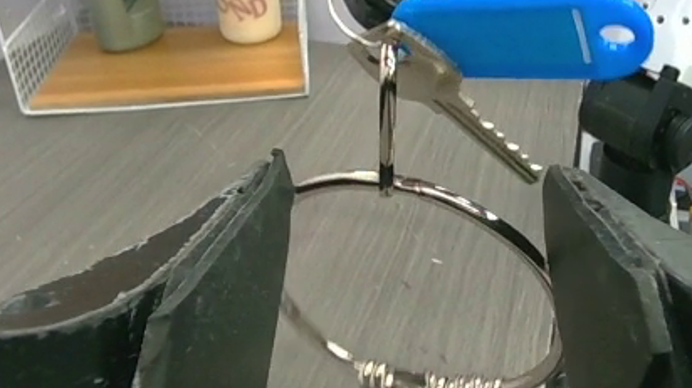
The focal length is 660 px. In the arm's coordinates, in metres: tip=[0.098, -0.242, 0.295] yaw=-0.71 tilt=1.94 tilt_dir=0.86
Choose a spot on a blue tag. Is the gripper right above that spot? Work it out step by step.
Blue tag: at (528, 34)
Where the gripper would land: (421, 180)
Error right in the image ~ 0.019 m
Error up in the image ~ -0.011 m (measured in the arm's xy plane; from this camera angle, the point appears above the landing spot)
Image right, in the arm's axes = (cos(yaw), sin(yaw)) = (cos(-0.71), sin(-0.71)) = (0.758, -0.652)
Image up, in the arm's axes = (-sin(yaw), cos(yaw)) = (0.652, 0.758)
Move = error right * image right + error up * image up = 0.019 * (0.758, -0.652) + (-0.011) * (0.652, 0.758) = (0.007, -0.021) m
Goal = tip + move = (0.098, -0.242) + (0.007, -0.021) = (0.105, -0.263) m
Length of the move = sqrt(0.007**2 + (-0.021)**2) = 0.022 m
Lined up (within 0.02 m)? 0.022 >= 0.02, so no
